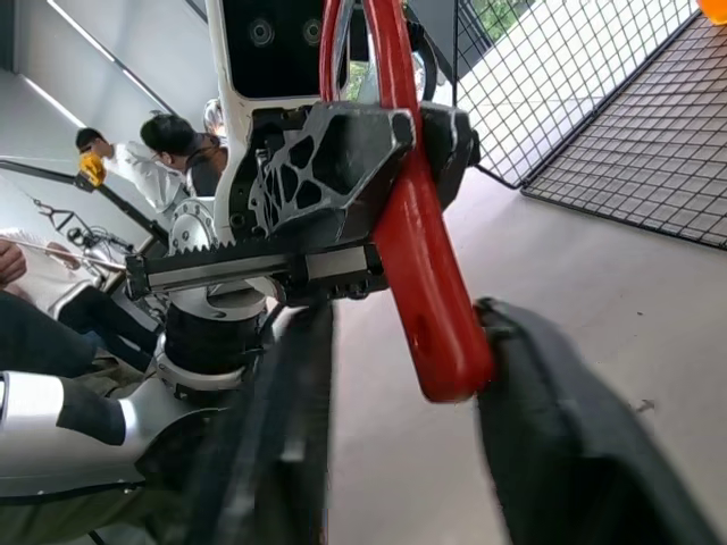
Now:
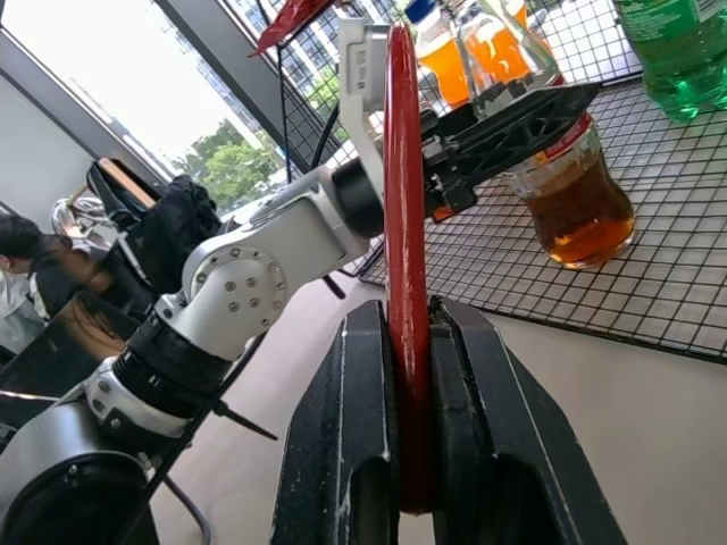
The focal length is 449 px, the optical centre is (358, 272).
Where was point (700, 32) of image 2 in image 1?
out of view
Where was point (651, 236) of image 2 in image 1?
out of view
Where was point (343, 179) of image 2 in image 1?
moved
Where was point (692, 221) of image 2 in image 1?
out of view
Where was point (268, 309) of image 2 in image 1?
moved
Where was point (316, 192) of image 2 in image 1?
moved
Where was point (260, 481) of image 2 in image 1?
[396, 398]
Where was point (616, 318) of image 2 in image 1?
out of view
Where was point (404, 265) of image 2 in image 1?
moved
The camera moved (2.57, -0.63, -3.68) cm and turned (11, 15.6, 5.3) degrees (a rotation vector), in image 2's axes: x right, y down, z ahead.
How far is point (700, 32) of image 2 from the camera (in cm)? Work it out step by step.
In image 1: out of view, so can't triangulate
Estimated depth ~ 25.7 cm
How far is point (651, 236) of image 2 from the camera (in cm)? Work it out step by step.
In image 1: out of view, so can't triangulate
Estimated depth ~ 26.3 cm
